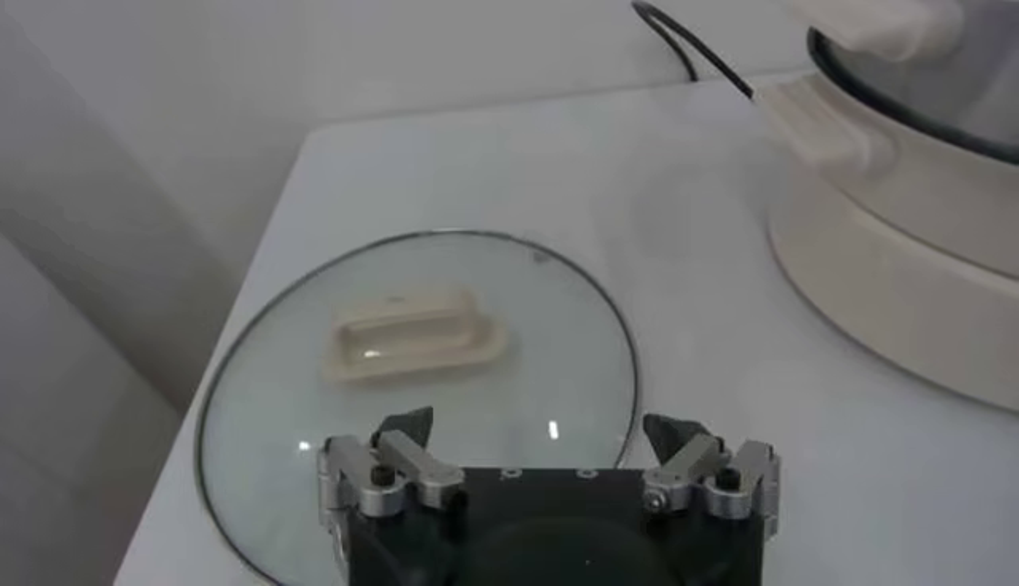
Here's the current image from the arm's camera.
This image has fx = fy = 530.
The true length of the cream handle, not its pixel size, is 105 mm.
